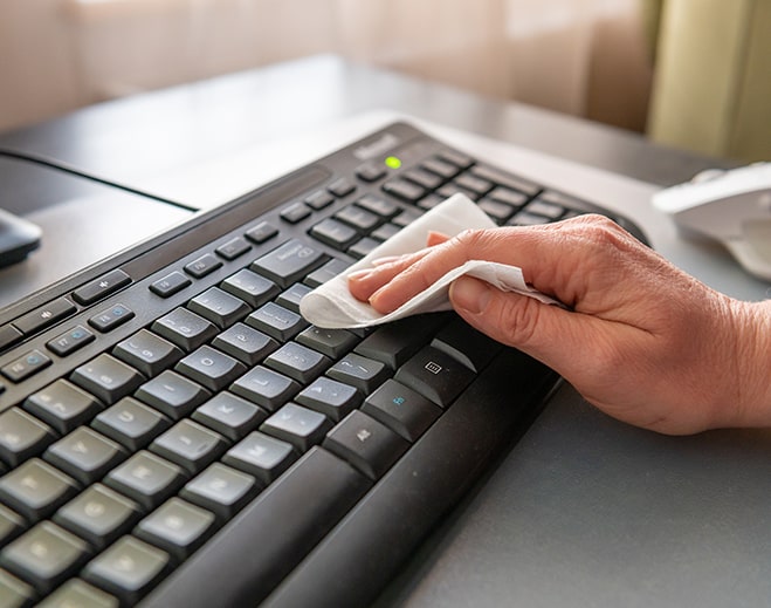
From the viewpoint of this photo, the white cloth is six hundred sixty-five millimetres away.
